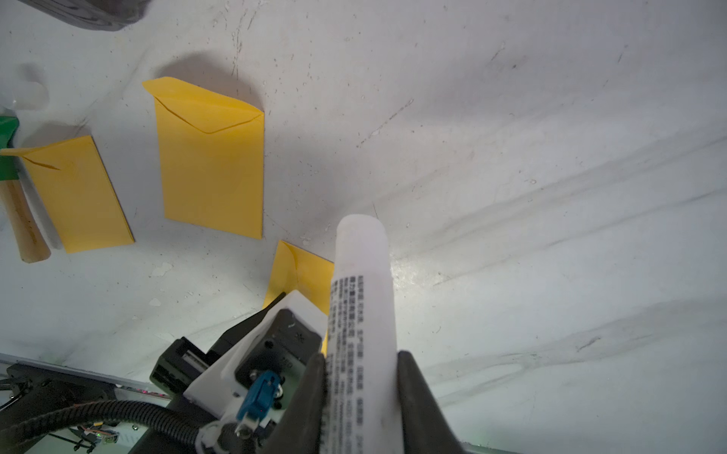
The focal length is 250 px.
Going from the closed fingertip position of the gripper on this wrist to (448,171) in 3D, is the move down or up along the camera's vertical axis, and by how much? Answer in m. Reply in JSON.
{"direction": "up", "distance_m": 0.087}

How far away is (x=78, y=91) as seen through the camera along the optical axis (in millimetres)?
247

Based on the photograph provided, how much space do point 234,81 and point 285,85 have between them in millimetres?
47

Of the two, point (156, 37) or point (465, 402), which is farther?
point (465, 402)

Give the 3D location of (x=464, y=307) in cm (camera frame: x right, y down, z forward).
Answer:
(9.5, 7.2, 23.1)

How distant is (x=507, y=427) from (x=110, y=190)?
18.67 inches

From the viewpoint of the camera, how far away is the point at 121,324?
0.33 metres

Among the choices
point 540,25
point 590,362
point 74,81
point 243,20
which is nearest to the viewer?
point 540,25

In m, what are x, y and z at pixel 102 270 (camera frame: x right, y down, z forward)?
(-0.313, 0.055, 0.310)

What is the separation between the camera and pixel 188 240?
0.27 meters

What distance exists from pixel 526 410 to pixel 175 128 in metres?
0.42

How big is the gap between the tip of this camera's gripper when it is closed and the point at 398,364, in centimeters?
1.9

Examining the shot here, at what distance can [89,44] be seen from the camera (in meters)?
0.23

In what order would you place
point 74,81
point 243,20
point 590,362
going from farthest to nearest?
point 74,81
point 590,362
point 243,20

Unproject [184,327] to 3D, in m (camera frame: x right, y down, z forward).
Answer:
(-0.212, 0.119, 0.308)

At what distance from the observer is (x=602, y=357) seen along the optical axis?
21.9 centimetres

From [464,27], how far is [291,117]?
0.14 metres

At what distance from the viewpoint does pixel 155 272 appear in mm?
293

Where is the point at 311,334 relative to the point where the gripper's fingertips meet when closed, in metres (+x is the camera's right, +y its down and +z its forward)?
(-0.027, 0.008, 0.047)

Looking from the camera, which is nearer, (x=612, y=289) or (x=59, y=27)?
(x=612, y=289)

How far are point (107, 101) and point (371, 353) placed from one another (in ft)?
1.08

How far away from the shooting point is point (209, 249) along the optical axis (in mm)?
269

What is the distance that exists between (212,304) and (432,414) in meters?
0.30

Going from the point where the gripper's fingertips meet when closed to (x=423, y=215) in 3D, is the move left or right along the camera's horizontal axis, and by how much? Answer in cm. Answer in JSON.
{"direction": "right", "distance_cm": 5.4}

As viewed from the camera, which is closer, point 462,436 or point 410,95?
point 410,95

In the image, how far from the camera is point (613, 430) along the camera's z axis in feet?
0.77

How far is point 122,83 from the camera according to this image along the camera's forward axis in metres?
0.24
